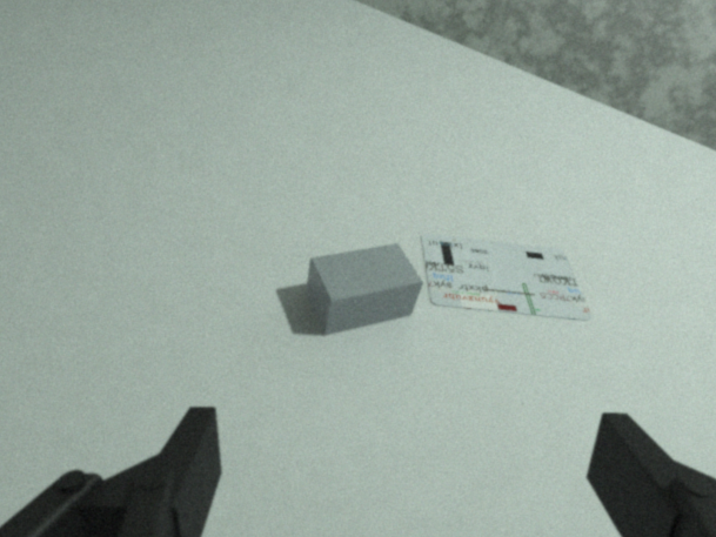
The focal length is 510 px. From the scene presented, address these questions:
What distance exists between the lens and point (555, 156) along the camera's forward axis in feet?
1.247

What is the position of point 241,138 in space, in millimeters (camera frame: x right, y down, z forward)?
(-76, -85, 330)

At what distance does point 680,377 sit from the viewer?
246 millimetres

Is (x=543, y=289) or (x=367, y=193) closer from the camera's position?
(x=543, y=289)

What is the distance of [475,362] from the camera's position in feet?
0.762

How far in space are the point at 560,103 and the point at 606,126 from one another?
4.4 cm

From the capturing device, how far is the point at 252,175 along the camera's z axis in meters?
0.304

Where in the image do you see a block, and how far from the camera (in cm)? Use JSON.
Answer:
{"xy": [362, 287], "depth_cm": 22.0}

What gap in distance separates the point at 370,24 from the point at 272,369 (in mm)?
420

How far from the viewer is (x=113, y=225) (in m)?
0.256

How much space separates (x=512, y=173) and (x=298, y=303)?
0.641 ft

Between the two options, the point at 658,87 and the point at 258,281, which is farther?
the point at 658,87

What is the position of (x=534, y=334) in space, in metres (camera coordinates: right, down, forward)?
(0.087, 0.032, 0.251)

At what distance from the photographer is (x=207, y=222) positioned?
268mm

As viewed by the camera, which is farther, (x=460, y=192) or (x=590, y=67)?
(x=590, y=67)

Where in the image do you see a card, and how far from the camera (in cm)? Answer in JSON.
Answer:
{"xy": [501, 277], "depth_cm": 27.4}

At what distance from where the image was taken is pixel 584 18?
1.886 ft

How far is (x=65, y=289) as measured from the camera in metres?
0.223

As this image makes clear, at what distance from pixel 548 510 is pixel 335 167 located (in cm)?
22.2
